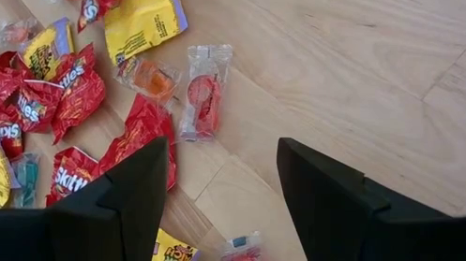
How far sideways must you move the gripper to be aligned with the yellow candy packet near (41,51) in centimeters? Format: JSON Positive means left. -> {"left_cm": 17.7}
How far does the red candy packet near (77,78) sit from the gripper fingertips in centimeters? Format: JSON -> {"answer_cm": 21.4}
Would moving the gripper 18 centimeters in its pointing direction leave it still before the yellow candy packet near (41,51)? Format: JSON -> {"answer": true}
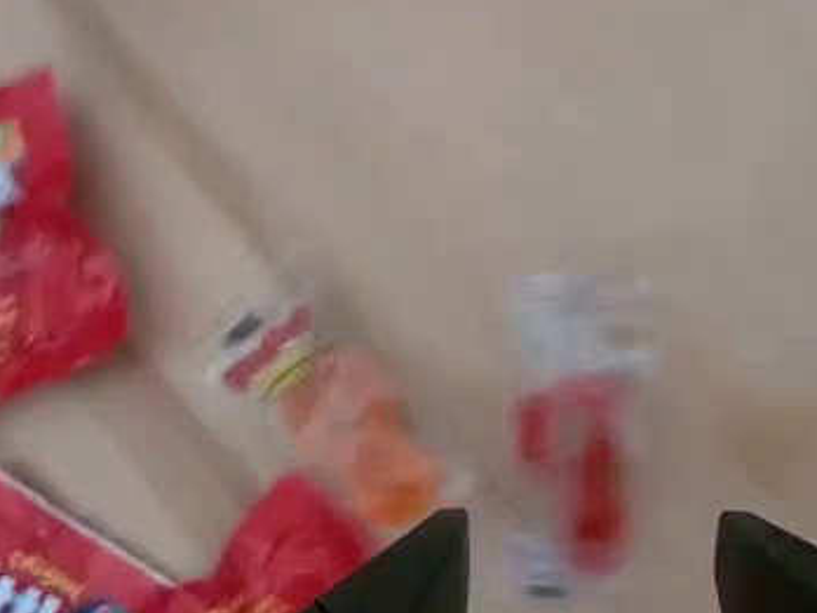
How far sideways must you move the gripper to be aligned with the red candy packet near (12,318) in centimeters? Format: JSON Use signs: + is left. -> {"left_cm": 13.2}
Would moving the gripper 19 centimeters in its pointing direction leave it still before the red candy packet near (12,318)? Format: JSON -> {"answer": false}
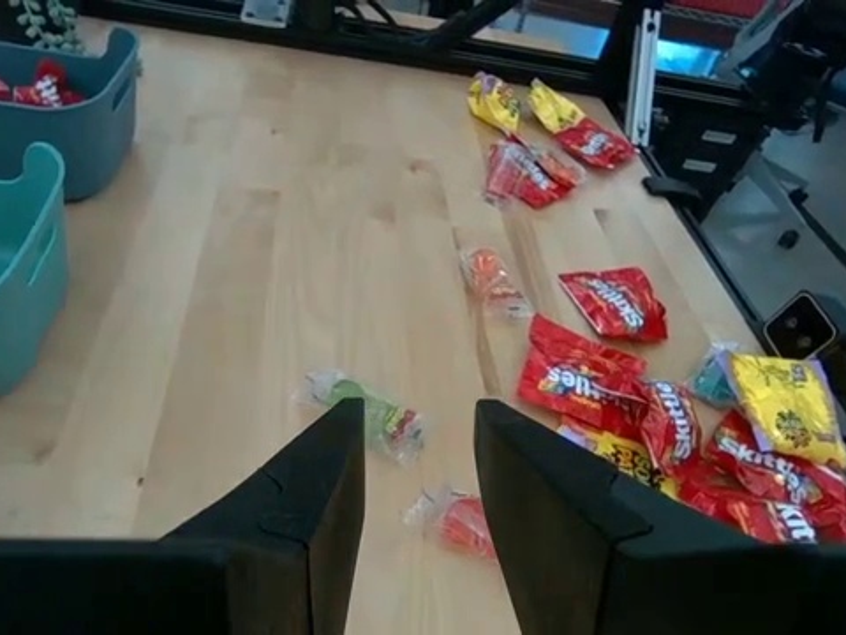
How far sideways must you move the gripper to be aligned with the red candy packet near (610,293) in centimeters? Format: JSON Positive means left. -> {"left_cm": -16.2}
Would moving the gripper 9 centimeters in its pointing direction leave it still before the yellow candy packet near (783,390)? Format: JSON -> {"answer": true}
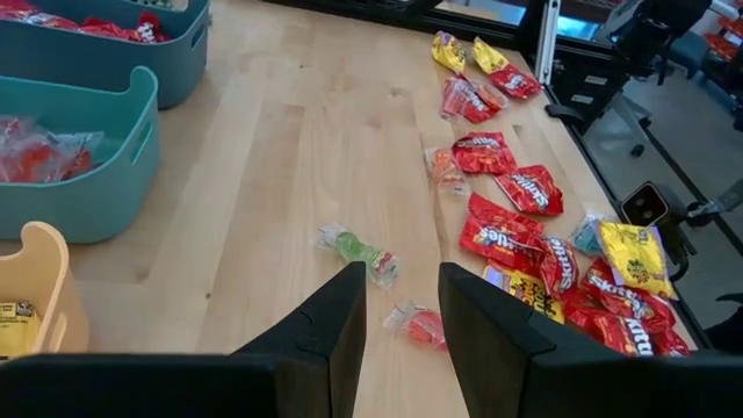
How far sideways must you move the gripper to be aligned with the red candy packet near (527,185) in centimeters? Format: JSON Use signs: + is left. -> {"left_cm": -15.9}
Would moving the gripper 20 centimeters in its pointing direction leave it still before the red candy packet near (527,185)? Format: JSON -> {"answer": true}
